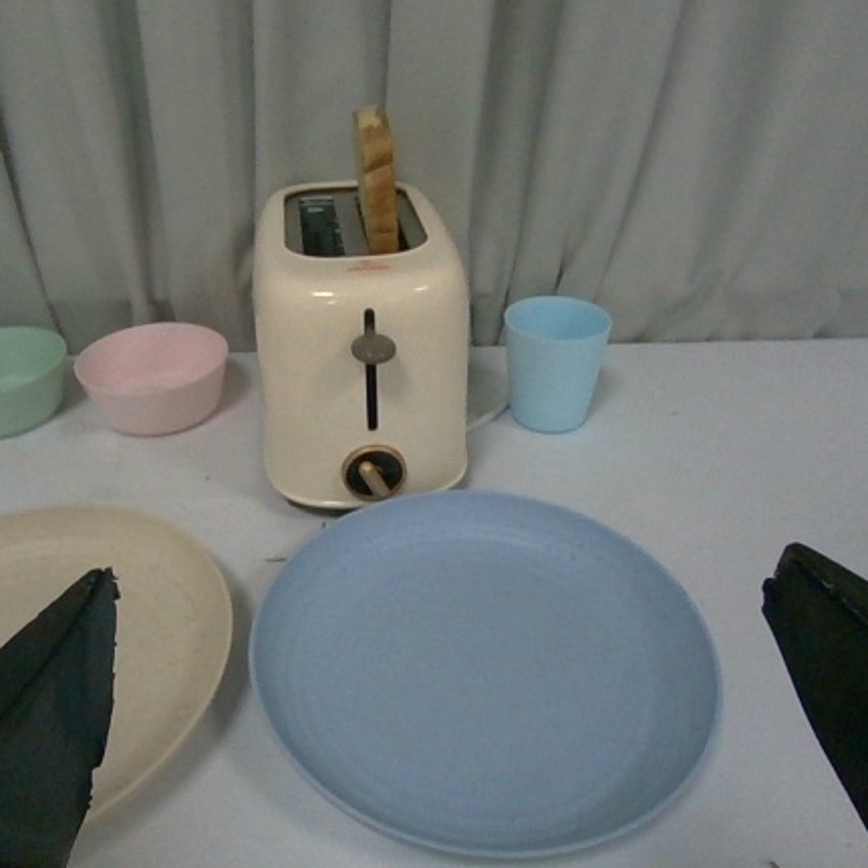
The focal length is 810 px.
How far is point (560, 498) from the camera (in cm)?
53.9
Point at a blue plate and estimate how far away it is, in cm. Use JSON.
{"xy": [486, 689], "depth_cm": 39.9}
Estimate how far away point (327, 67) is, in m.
0.576
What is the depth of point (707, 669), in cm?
38.2
